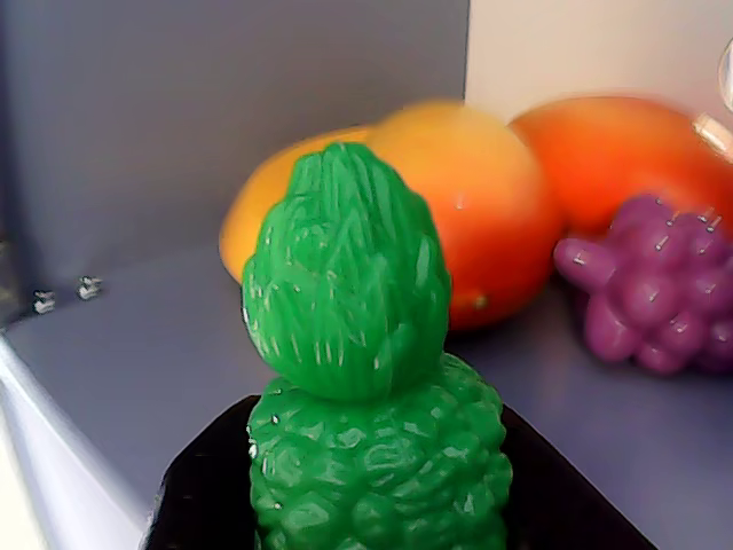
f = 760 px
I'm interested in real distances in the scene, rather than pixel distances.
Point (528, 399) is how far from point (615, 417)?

about 0.9 inches

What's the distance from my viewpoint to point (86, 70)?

about 8.8 inches

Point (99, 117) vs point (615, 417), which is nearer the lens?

point (615, 417)

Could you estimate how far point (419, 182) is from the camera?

about 7.8 inches

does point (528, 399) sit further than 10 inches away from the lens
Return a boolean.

false

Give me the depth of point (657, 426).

about 7.5 inches

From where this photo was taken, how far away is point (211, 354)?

about 8.4 inches

